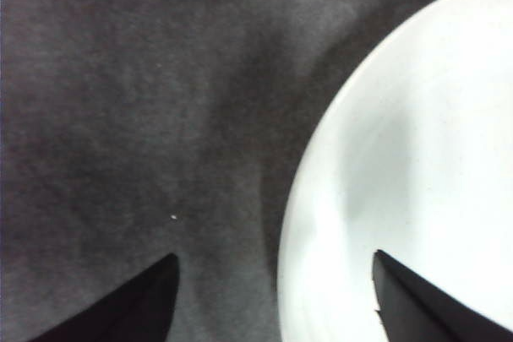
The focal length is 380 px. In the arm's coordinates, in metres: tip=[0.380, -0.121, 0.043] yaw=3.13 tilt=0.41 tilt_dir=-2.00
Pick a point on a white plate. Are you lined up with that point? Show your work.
White plate: pixel (439, 180)
Where the gripper would land: (279, 263)
Error right in the image: about 0.063 m
Error up in the image: about 0.026 m
Image right, in the arm's axes = (cos(yaw), sin(yaw)) = (cos(3.13), sin(3.13)) = (-1.000, 0.012)
Image up, in the arm's axes = (-sin(yaw), cos(yaw)) = (-0.012, -1.000)
Move = error right * image right + error up * image up = 0.063 * (-1.000, 0.012) + 0.026 * (-0.012, -1.000) = (-0.063, -0.025) m
Goal = tip + move = (0.380, -0.121) + (-0.063, -0.025) = (0.317, -0.146) m
Distance to move = sqrt((-0.063)^2 + (-0.025)^2) = 0.068 m
Lined up (within 0.02 m)? 0.068 >= 0.02, so no
